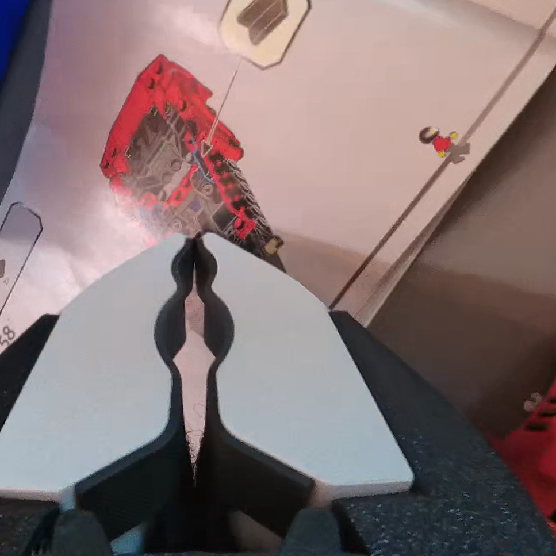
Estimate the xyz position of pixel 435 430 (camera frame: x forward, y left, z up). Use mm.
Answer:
(77, -23, -23)

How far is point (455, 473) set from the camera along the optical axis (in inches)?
2.81

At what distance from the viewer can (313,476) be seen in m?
0.067

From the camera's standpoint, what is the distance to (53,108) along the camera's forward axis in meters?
0.149

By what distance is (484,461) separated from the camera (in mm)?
74

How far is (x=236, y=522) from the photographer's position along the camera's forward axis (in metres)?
0.150

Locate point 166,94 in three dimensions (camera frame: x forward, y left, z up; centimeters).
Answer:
(13.5, 3.5, 5.6)

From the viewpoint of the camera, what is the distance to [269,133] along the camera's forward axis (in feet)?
0.424

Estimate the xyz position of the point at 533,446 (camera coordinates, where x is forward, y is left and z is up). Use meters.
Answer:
(0.111, -0.052, -0.036)

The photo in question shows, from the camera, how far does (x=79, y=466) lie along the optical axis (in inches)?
2.48

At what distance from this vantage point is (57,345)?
8.2 cm

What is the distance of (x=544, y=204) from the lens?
12.8 cm

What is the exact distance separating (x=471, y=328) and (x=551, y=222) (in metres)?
0.032
